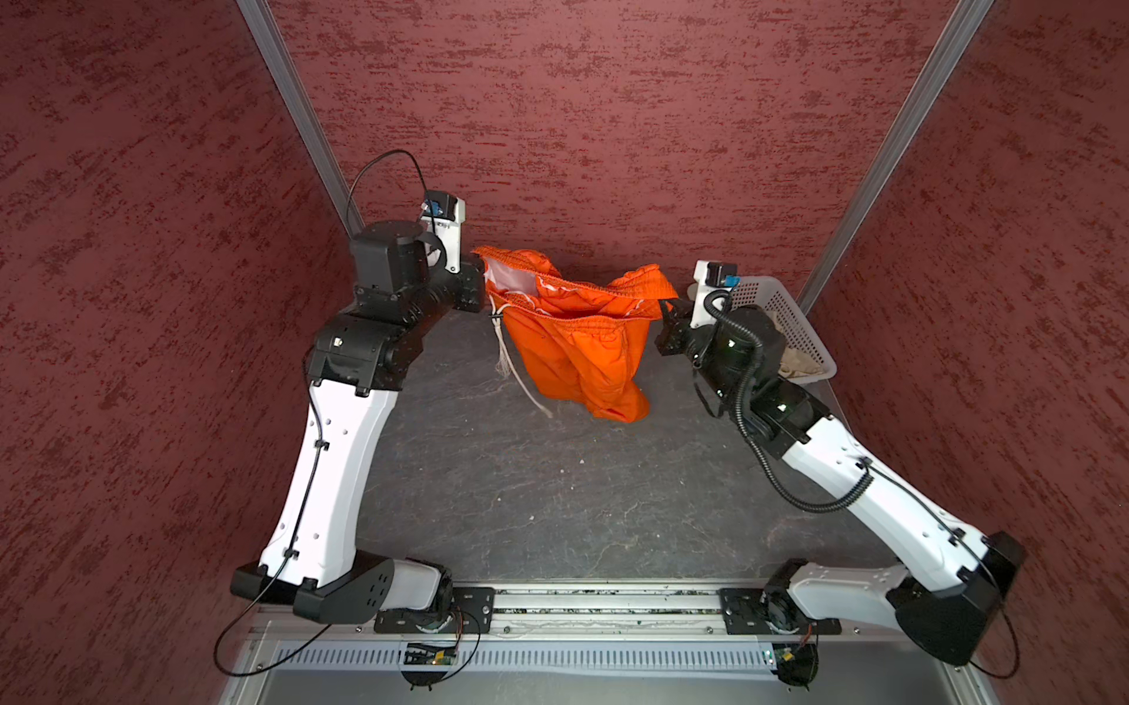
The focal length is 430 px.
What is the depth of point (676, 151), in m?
0.91
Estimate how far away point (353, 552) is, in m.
0.41
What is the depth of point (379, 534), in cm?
83.8
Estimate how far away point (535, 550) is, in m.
0.82
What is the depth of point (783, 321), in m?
1.14
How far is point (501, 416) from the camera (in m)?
1.02
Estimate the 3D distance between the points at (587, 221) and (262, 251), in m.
0.66
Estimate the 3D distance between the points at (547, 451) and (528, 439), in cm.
5.1
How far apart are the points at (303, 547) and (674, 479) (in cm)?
71.4
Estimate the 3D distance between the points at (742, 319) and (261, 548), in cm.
89.0
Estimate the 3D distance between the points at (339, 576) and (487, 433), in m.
0.59
